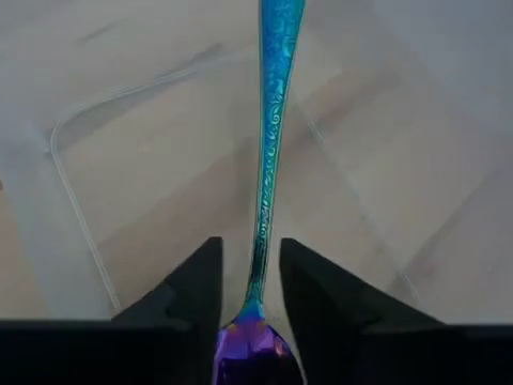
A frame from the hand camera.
Give the two-axis move, ignoring depth, that centers the gripper on the iridescent spoon. Give it in centimeters.
0.3 centimetres to the left and 1.8 centimetres down.
The iridescent spoon is how far from the camera? Give it in centimeters.
9.6 centimetres.
